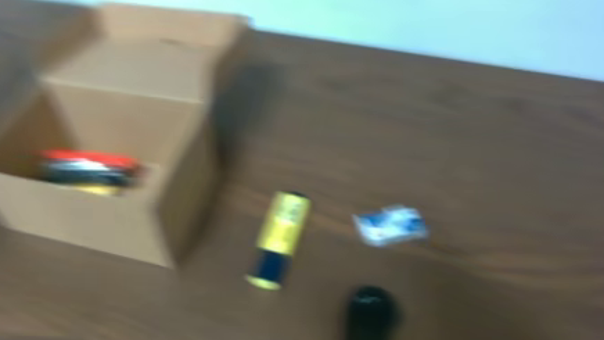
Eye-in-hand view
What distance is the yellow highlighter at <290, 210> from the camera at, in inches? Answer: Approximately 18.2 in
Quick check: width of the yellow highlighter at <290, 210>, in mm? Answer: Approximately 35 mm
